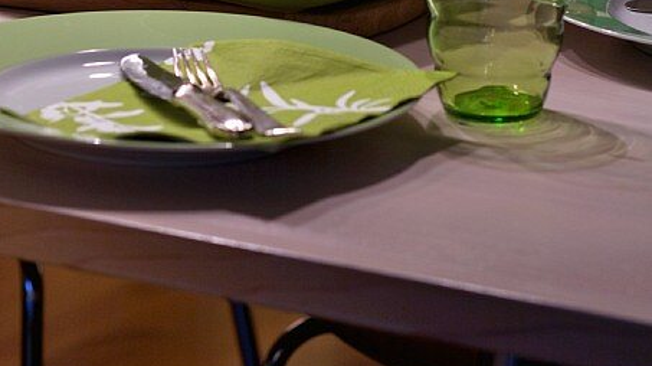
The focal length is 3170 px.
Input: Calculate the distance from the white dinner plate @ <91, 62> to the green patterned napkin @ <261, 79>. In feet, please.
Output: 0.3
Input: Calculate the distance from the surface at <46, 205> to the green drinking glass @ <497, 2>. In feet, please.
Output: 0.9
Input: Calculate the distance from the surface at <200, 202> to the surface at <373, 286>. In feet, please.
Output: 0.4
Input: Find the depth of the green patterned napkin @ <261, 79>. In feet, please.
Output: 5.3
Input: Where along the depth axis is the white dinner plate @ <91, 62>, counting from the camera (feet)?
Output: 5.4
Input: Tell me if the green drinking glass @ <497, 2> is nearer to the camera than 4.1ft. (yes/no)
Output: No
